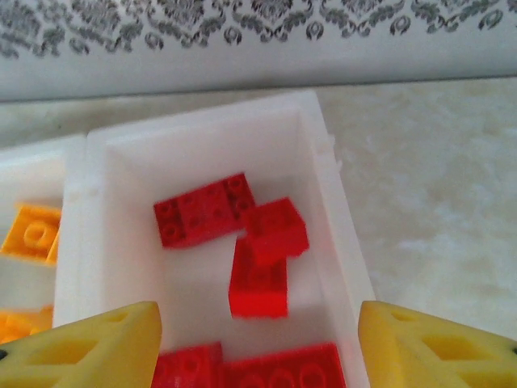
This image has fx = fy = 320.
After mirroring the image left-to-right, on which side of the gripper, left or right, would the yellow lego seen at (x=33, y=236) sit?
right

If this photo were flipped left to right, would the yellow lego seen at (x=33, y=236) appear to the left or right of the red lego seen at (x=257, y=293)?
right

